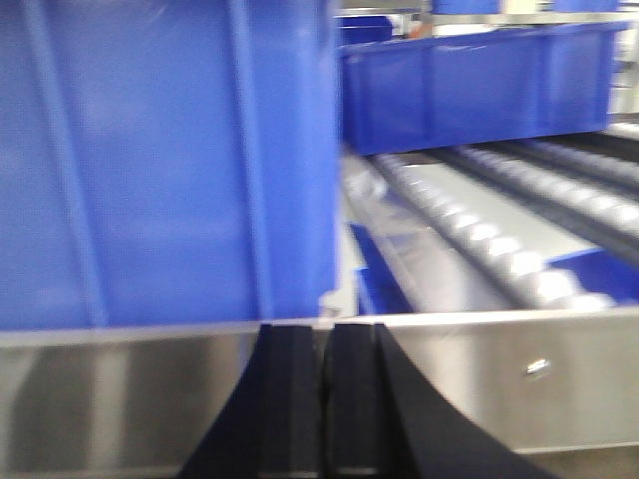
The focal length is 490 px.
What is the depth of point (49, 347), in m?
0.207
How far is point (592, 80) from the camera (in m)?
0.785
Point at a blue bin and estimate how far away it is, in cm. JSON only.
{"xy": [524, 82], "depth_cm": 78.0}
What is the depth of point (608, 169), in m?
0.631
